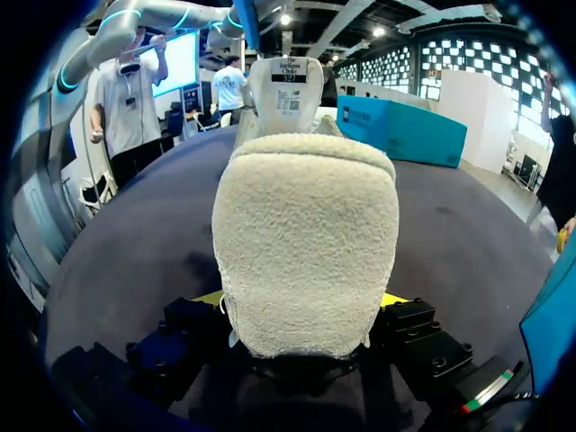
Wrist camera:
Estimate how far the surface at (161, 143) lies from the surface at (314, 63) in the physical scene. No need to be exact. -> 307 cm.
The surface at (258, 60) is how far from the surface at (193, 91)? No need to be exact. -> 509 cm.
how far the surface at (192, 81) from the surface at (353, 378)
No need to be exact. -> 220 cm.
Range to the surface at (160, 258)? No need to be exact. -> 16 cm.
